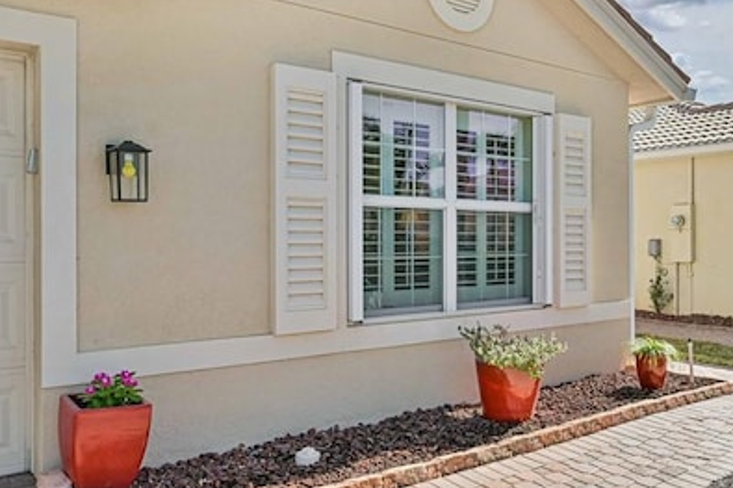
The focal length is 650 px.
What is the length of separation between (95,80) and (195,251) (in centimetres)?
141

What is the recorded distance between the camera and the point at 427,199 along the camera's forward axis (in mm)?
6537

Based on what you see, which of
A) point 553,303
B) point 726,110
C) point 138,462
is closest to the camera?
point 138,462

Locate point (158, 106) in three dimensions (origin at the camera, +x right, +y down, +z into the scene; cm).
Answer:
(-154, -103, 517)

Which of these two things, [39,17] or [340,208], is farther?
[340,208]

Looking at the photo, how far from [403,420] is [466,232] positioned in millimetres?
2037

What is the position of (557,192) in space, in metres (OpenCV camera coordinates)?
(2.20, -0.60, 7.35)

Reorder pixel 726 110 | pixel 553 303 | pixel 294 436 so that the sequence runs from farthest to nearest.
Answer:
pixel 726 110 > pixel 553 303 > pixel 294 436

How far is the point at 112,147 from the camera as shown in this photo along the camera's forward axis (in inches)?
194

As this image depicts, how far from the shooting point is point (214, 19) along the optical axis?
541 cm

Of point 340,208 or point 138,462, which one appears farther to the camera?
point 340,208

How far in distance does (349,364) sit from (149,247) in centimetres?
201

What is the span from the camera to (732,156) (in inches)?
506

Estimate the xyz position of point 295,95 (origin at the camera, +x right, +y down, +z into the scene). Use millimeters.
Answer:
(-579, -1254, 5677)

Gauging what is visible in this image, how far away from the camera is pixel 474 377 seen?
683cm

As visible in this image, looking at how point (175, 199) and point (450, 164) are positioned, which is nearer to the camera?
point (175, 199)

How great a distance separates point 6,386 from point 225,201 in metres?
2.03

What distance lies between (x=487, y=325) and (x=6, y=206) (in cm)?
437

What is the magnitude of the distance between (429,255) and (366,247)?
2.56ft

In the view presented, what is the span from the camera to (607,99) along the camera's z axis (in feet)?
26.1

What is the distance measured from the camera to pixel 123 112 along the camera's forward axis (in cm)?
504

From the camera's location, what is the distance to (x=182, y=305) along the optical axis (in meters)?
5.27

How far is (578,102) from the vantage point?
767 cm
